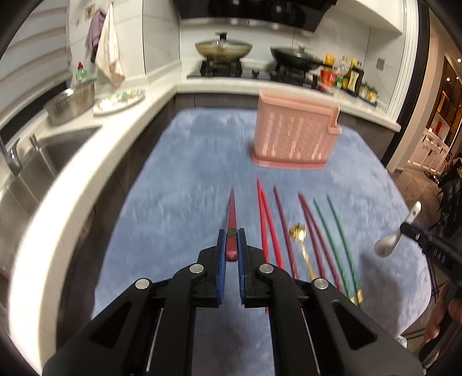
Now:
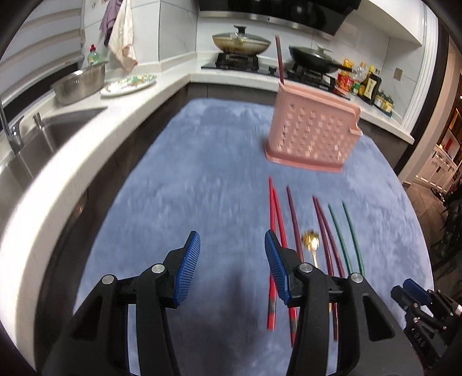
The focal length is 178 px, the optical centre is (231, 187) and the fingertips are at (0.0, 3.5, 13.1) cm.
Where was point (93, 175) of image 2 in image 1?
[98, 192]
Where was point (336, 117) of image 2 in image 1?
[314, 120]
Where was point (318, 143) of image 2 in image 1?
[299, 145]
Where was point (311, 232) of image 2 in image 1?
[297, 226]
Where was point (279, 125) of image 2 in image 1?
[262, 132]
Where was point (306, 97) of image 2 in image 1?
[284, 106]
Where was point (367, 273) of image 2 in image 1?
[354, 259]
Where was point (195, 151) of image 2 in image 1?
[188, 161]
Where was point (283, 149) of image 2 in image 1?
[267, 152]
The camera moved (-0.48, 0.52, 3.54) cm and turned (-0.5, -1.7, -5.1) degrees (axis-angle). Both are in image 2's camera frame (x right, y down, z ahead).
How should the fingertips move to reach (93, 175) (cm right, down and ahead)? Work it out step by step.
In image 1: (98, 192)
Lens distortion: too large to triangulate
Depth ≈ 23.5 cm
Right of the camera ≈ -23.5 cm
Down from the camera ≈ -2.0 cm
From the fingertips = (right, down, depth) - fingertips = (-23.5, -2.0, 23.5) - (0.0, 3.5, 13.1) = (-23.5, -5.5, 10.4) cm
Is that point where the fingertips would close? no
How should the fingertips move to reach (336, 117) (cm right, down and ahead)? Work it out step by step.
In image 1: (314, 120)
Lens distortion: too large to triangulate
Depth ≈ 25.0 cm
Right of the camera ≈ 18.2 cm
Down from the camera ≈ -12.0 cm
From the fingertips = (right, down, depth) - fingertips = (18.2, -12.0, 25.0) - (0.0, 3.5, 13.1) = (18.2, -15.5, 11.9) cm
Is that point where the fingertips would close? no
